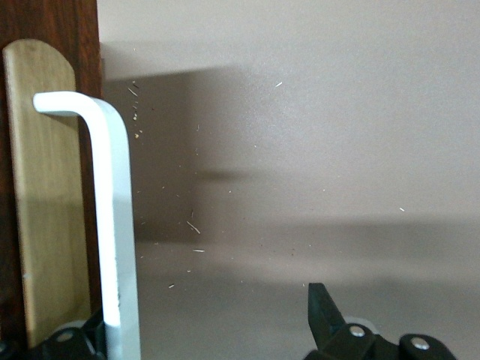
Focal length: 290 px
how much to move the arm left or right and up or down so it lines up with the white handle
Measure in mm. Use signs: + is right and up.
[-40, 89]
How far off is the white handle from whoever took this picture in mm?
105
